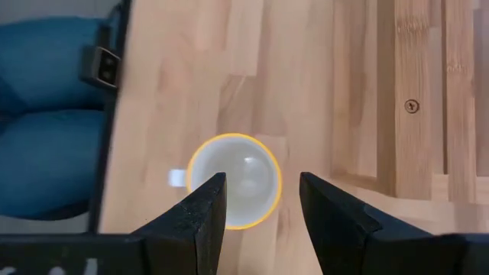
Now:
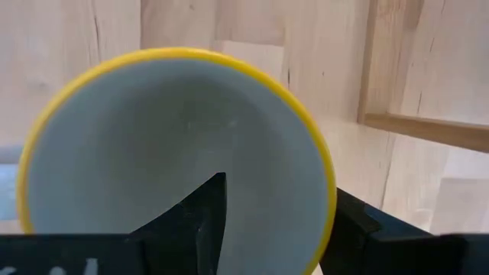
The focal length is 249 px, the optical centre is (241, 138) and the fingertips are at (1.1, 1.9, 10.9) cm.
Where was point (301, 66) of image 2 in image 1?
[295, 146]
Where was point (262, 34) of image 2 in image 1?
[275, 130]
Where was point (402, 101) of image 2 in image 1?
[357, 166]
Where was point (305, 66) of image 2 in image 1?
[297, 147]
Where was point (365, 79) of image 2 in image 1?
[331, 153]
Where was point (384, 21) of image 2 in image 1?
[339, 120]
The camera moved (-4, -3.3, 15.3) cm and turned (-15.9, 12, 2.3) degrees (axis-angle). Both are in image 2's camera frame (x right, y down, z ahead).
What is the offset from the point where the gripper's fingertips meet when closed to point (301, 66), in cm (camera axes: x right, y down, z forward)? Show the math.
Same point in image 1: (295, 146)
Lens distortion: small
With the camera's turn undone = (295, 146) rotated by (15.9, -12, -2.3) degrees = (241, 75)
Disparity in x = 241 - 301 = -60 px
Pixels from centre = 241 - 241 = 0 px
Depth = (focal length * move right - pixels from centre * move ahead) / disparity = (249 * (-4) - 0 * 15.3) / (-60) = (-996 - 0) / (-60) = -996 / (-60) = 16.6 cm
Right of the camera = (x - centre x) * depth / focal length = (301 - 241) * 16.6 / 249 = 4.0 cm
Down from the camera = (y - centre y) * depth / focal length = (66 - 138) * 16.6 / 249 = -4.8 cm
From the fingertips = (right, down, depth) - fingertips = (4.0, -4.8, 16.6) - (1.1, 1.9, 10.9) = (2.9, -6.7, 5.7) cm
Would the fingertips close on that exact spot? no
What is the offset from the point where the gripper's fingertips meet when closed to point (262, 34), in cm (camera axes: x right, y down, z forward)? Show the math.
Same point in image 1: (275, 130)
Lens distortion: small
With the camera's turn undone = (275, 130) rotated by (15.9, -12, -2.3) degrees = (221, 58)
Disparity in x = 221 - 262 = -41 px
Pixels from centre = 221 - 241 = -20 px
Depth = (focal length * move right - pixels from centre * move ahead) / disparity = (249 * (-4) - (-20) * 15.3) / (-41) = (-996 - (-306)) / (-41) = -690 / (-41) = 16.8 cm
Right of the camera = (x - centre x) * depth / focal length = (262 - 241) * 16.8 / 249 = 1.4 cm
Down from the camera = (y - centre y) * depth / focal length = (34 - 138) * 16.8 / 249 = -7.0 cm
From the fingertips = (right, down, depth) - fingertips = (1.4, -7.0, 16.8) - (1.1, 1.9, 10.9) = (0.3, -8.9, 5.9) cm
Would the fingertips close on that exact spot? no
